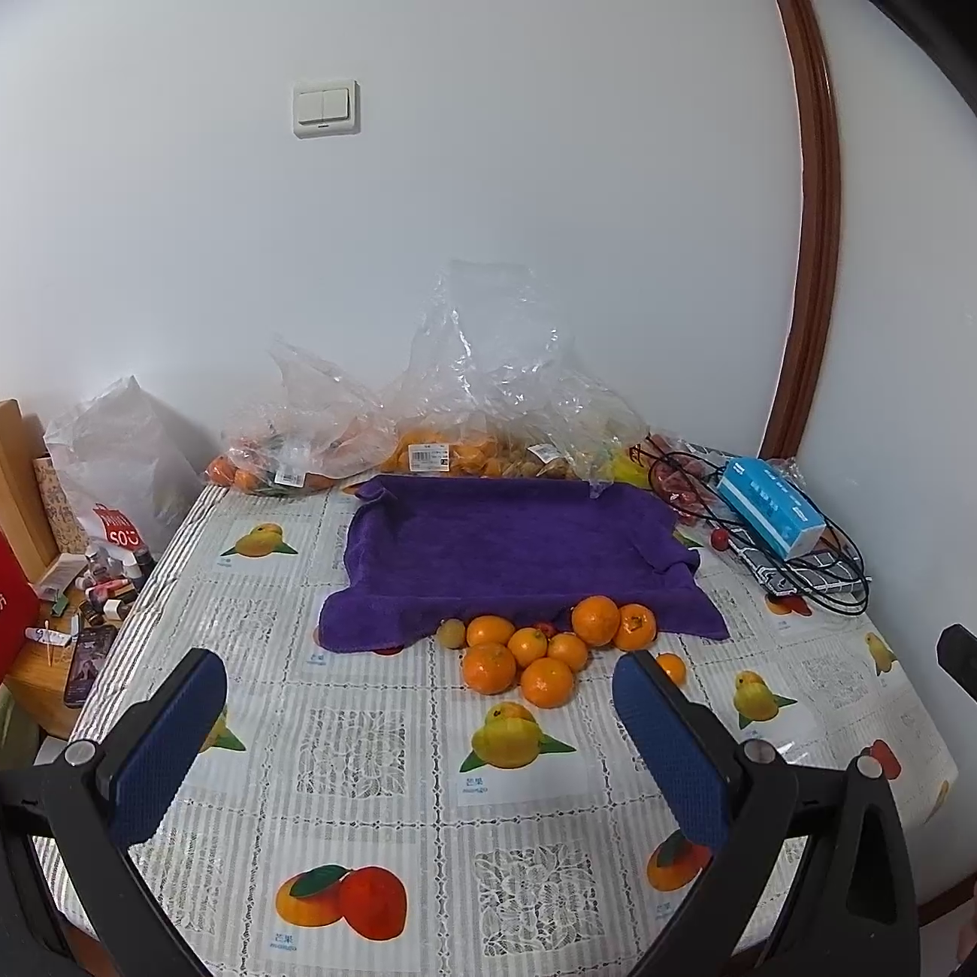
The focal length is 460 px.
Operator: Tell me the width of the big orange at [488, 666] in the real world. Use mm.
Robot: 42mm
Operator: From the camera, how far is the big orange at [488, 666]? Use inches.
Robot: 13in
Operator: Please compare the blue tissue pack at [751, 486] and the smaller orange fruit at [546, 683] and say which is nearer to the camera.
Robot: the smaller orange fruit
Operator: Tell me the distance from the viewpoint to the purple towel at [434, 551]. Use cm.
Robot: 49cm
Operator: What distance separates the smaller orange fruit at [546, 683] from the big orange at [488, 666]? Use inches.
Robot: 2in
